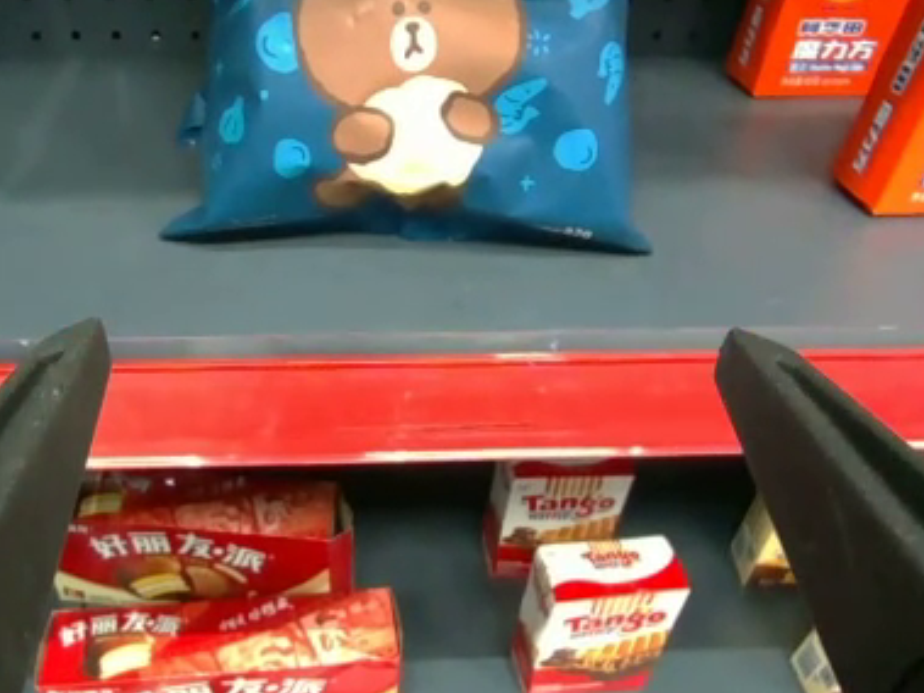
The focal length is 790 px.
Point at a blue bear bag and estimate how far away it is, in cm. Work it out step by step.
Location: (410, 113)
Edges: (203, 92), (627, 92)
Size in pixels = 627 - 203 = 424 px
Physical size: about 17.6 cm
Distance from the camera = focal length * physical size / size in pixels = 790 * 17.6 / 424 = 32.8 cm
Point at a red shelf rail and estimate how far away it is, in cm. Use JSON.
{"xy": [276, 411], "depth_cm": 30.0}
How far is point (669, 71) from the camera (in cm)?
51.7
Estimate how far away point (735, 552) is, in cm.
72.0
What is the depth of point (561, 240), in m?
0.351
